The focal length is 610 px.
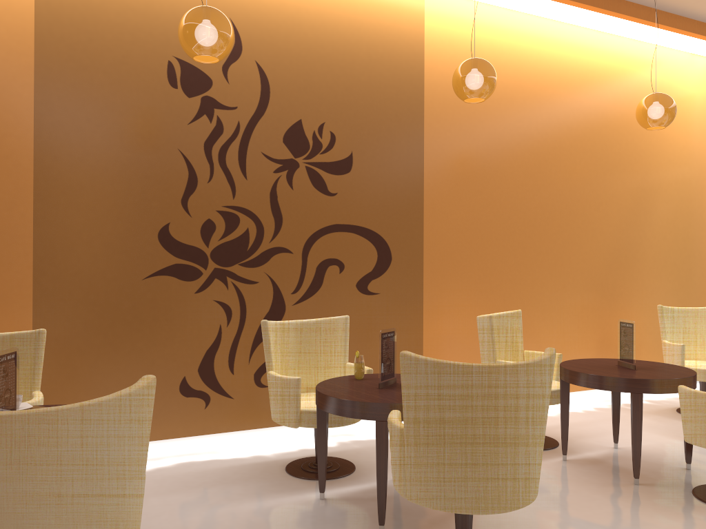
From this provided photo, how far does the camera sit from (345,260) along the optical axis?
5.13 m

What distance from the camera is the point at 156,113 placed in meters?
4.46

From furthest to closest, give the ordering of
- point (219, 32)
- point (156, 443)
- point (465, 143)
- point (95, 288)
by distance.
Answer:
point (465, 143)
point (156, 443)
point (95, 288)
point (219, 32)

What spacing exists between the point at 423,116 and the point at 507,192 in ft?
3.75

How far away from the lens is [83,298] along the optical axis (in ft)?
13.9

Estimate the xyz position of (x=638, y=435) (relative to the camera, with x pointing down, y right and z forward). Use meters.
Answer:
(1.08, 1.81, 3.87)

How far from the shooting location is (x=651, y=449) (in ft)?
15.2

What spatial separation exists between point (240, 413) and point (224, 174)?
1.85 m

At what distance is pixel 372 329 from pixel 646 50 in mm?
4507

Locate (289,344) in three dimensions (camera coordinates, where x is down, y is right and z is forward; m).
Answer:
(0.58, -0.46, 4.40)

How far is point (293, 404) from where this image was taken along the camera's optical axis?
3868 millimetres

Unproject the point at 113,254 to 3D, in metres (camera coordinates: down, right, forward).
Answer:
(-0.07, -1.70, 4.33)

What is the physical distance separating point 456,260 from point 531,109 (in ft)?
5.73

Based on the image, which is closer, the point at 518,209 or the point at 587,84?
the point at 518,209

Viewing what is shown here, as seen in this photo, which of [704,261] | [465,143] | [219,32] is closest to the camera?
[219,32]

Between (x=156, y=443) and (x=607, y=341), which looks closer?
(x=156, y=443)

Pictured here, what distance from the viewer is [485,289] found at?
5779 mm

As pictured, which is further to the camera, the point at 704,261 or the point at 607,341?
the point at 704,261

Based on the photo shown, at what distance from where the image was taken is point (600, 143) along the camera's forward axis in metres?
6.44

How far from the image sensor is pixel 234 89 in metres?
4.71

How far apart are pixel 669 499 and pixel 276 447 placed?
2.66m

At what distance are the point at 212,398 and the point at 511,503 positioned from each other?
2702 mm

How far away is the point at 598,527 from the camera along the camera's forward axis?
3.24 m
